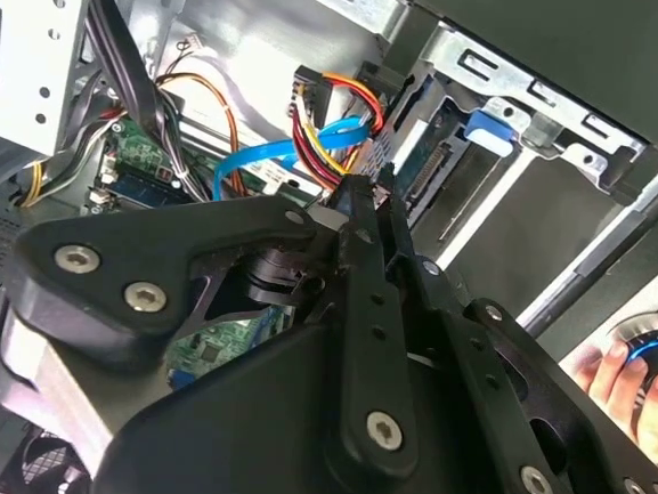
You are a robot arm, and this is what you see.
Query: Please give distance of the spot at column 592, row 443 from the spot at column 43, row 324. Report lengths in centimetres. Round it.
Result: 10 centimetres
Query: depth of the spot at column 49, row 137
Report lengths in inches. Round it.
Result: 6 inches
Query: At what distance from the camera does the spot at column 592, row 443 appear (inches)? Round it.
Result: 3 inches
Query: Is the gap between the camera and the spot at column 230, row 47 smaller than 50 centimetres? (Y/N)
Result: Y
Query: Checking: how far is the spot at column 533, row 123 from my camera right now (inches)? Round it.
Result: 6 inches
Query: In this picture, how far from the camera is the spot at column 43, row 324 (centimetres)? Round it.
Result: 7 centimetres
